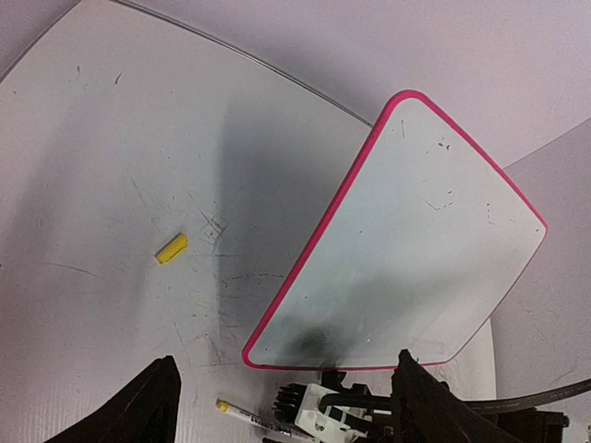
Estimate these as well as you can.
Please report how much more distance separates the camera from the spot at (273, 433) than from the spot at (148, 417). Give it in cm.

Around 23.3cm.

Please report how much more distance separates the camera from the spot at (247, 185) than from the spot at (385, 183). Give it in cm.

Around 19.1cm.

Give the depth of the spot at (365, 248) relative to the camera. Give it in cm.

Around 26.5cm.

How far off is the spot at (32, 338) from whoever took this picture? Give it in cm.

Around 21.2cm.

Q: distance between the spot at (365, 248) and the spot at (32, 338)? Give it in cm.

Around 32.2cm.

